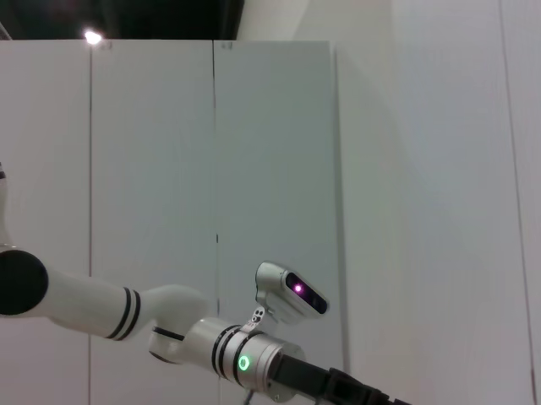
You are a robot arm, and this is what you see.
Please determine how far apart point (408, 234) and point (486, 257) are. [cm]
approximately 25.9 cm
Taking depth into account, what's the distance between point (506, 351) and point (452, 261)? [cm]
approximately 18.2 cm
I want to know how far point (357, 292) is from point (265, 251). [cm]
approximately 27.8 cm
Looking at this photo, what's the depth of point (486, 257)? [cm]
approximately 80.2 cm
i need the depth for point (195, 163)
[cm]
approximately 144.7 cm
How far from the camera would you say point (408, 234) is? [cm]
approximately 105.4 cm
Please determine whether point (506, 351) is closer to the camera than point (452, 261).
yes
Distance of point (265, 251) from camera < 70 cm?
no
